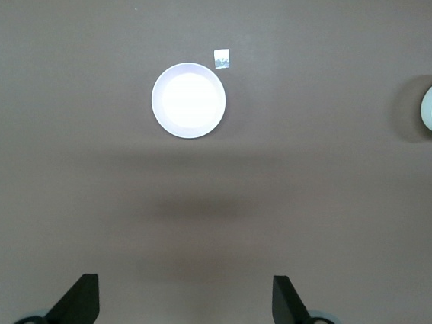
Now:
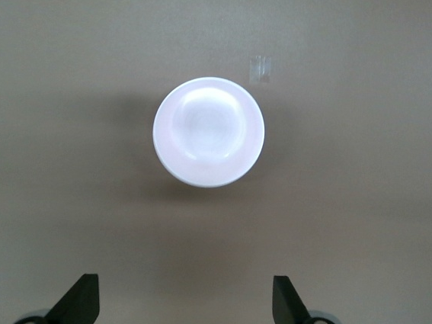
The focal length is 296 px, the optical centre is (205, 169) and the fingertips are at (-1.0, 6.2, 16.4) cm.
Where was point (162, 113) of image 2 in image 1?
[156, 89]
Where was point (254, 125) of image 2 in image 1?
[219, 93]
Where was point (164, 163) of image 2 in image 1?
[160, 122]
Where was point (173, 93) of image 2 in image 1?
[162, 75]
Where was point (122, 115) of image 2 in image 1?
[130, 94]
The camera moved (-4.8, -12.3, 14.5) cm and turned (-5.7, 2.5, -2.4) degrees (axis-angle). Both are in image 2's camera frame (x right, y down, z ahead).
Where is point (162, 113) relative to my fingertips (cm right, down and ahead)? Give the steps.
Match in image 1: (156, 89)
Lens distortion: small
Without the rotation = (156, 89) rotated by (5.7, -2.5, 2.4) degrees = (145, 53)
Parallax in y = 53 − 113 = -60 px
Pixels from centre = 53 − 169 = -116 px
Depth = (focal length × move down − pixels from centre × move ahead) ÷ parallax = (296 × (-12.3) − (-116) × 14.5) ÷ (-60) = (-3640.8 − (-1682)) ÷ (-60) = -1958.8 ÷ (-60) = 32.6 cm
Right of the camera = (x − centre x) × depth ÷ focal length = (162 − 205) × 32.6 ÷ 296 = -4.7 cm
Down from the camera = (y − centre y) × depth ÷ focal length = (113 − 169) × 32.6 ÷ 296 = -6.2 cm
Offset = (right, down, depth) − fingertips = (-4.7, -6.2, 32.6) − (-1.0, 6.2, 16.4) = (-3.7, -12.4, 16.2) cm
Is that point where the fingertips would close? no
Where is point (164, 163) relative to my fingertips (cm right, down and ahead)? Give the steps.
Match in image 1: (160, 122)
Lens distortion: small
Without the rotation = (160, 122) rotated by (5.7, -2.5, 2.4) degrees = (148, 89)
Parallax in y = 89 − 163 = -74 px
Pixels from centre = 89 − 169 = -80 px
Depth = (focal length × move down − pixels from centre × move ahead) ÷ parallax = (296 × (-12.3) − (-80) × 14.5) ÷ (-74) = (-3640.8 − (-1160)) ÷ (-74) = -2480.8 ÷ (-74) = 33.5 cm
Right of the camera = (x − centre x) × depth ÷ focal length = (164 − 205) × 33.5 ÷ 296 = -4.6 cm
Down from the camera = (y − centre y) × depth ÷ focal length = (163 − 169) × 33.5 ÷ 296 = -0.7 cm
Offset = (right, down, depth) − fingertips = (-4.6, -0.7, 33.5) − (-1.0, 6.2, 16.4) = (-3.6, -6.9, 17.1) cm
Is that point where the fingertips would close? no
